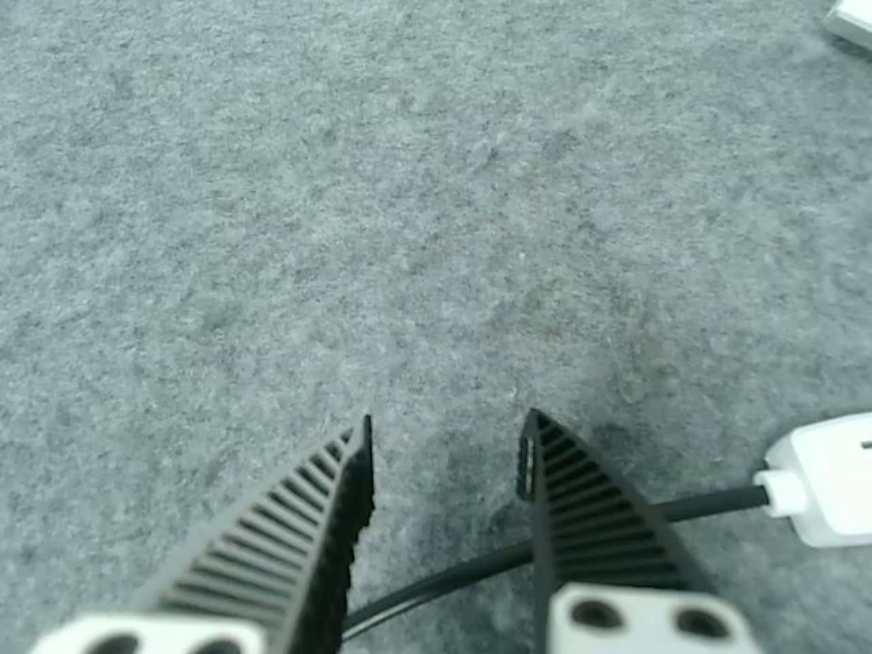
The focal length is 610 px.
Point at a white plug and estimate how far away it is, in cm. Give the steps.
Position in the image: (819, 480)
Edge pixels: (813, 424), (813, 545)
Apparent size = 545 - 424 = 121 px
True size ≈ 3.0 cm
Distance from the camera = focal length * true size / apparent size = 610 * 3.0 / 121 = 15.1 cm
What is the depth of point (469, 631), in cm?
16.1
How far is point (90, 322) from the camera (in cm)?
22.0
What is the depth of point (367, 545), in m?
0.174
